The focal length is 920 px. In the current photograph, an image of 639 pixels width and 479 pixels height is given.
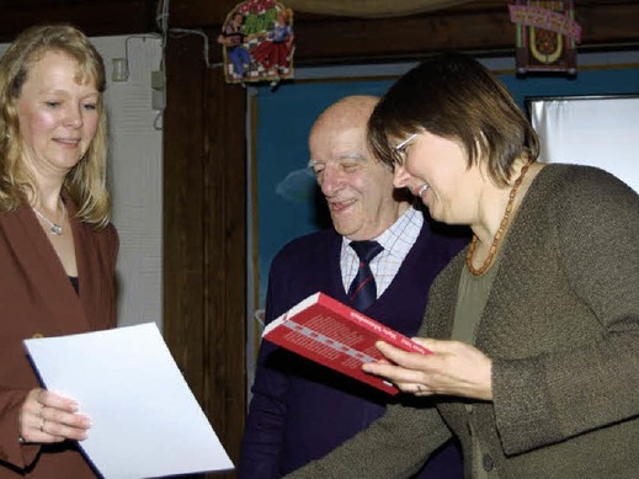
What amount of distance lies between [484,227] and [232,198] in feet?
9.20

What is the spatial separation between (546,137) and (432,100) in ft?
9.16

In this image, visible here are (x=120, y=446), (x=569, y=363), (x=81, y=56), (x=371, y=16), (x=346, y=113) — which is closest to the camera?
(x=569, y=363)

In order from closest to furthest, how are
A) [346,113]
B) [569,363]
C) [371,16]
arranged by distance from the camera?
[569,363], [346,113], [371,16]

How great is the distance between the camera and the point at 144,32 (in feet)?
15.0

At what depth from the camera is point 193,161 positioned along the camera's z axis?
449cm

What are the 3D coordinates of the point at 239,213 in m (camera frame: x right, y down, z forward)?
(-0.39, -0.13, 4.47)

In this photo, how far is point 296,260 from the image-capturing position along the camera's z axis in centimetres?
246

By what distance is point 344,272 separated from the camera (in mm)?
2425

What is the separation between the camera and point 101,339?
1.53 meters

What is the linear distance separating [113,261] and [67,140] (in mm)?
340

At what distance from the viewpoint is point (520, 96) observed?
4.41 metres

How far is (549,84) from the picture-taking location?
4420 mm

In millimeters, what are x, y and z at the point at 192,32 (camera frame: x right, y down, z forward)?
(-626, -1022, 4542)

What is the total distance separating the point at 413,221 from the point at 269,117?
2.26m

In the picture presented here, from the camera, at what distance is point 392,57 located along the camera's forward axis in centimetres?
443

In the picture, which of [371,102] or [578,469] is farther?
[371,102]

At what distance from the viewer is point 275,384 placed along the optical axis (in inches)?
92.5

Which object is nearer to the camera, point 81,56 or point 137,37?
point 81,56

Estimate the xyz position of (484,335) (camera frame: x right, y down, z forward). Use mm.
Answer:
(289, 168, 1620)

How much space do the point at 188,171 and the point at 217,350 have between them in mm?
878

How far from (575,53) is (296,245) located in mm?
2351

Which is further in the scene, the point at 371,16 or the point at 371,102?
the point at 371,16
